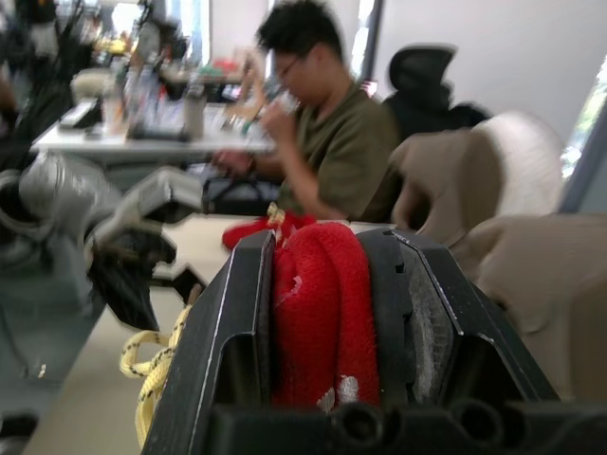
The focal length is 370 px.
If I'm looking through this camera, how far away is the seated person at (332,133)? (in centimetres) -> From the viewpoint of this photo, the seated person at (332,133) is 94.4 cm away.
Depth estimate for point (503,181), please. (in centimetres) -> Point (503,181) is at a depth of 27.2 cm.
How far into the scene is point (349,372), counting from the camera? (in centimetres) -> Point (349,372) lies at roughly 7.1 cm from the camera.
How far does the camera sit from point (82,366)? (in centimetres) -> The estimated depth of point (82,366) from the camera is 39.5 cm.
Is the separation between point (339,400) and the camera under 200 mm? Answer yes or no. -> yes
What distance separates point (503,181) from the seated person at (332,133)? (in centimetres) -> The seated person at (332,133) lies at a distance from point (503,181) of about 70.7 cm.
